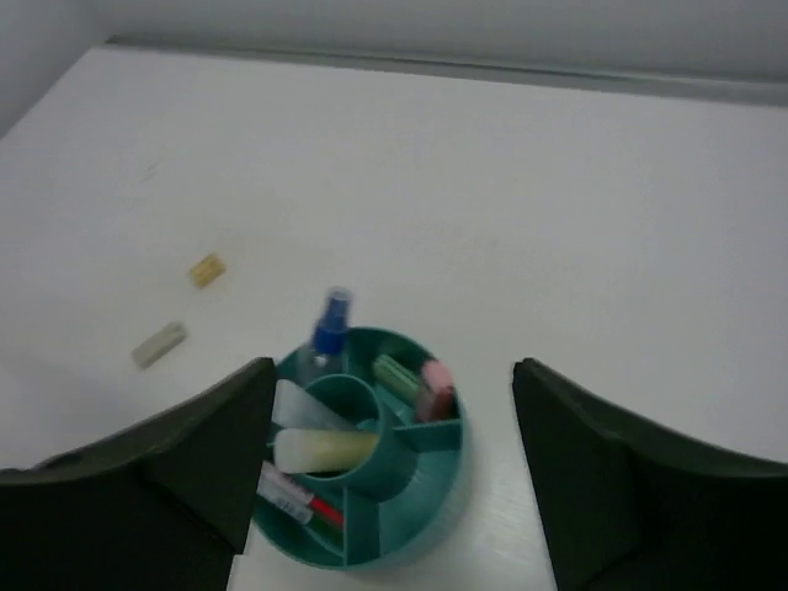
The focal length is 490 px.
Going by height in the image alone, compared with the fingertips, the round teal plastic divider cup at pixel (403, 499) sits lower.
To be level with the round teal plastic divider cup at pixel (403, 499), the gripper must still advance 3.5 cm.
